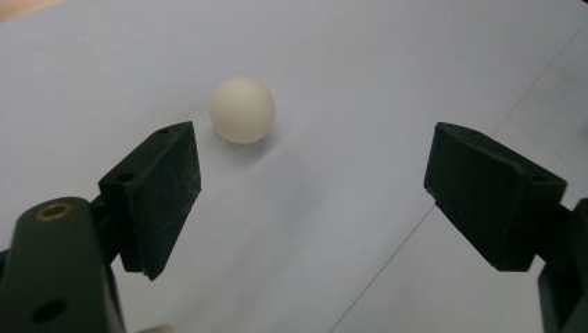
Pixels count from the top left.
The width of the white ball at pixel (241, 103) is 3.6 cm.
